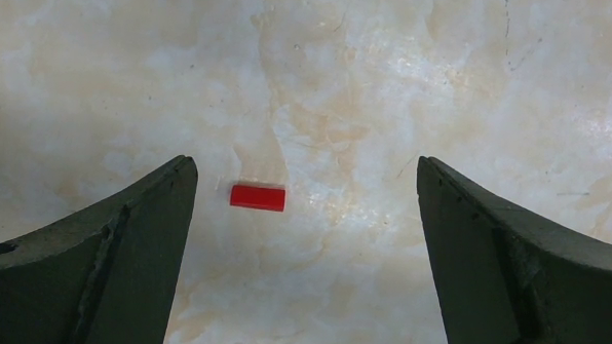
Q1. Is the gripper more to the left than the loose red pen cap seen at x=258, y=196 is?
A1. No

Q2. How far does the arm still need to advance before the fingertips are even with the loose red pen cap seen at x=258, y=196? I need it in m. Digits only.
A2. 0.044

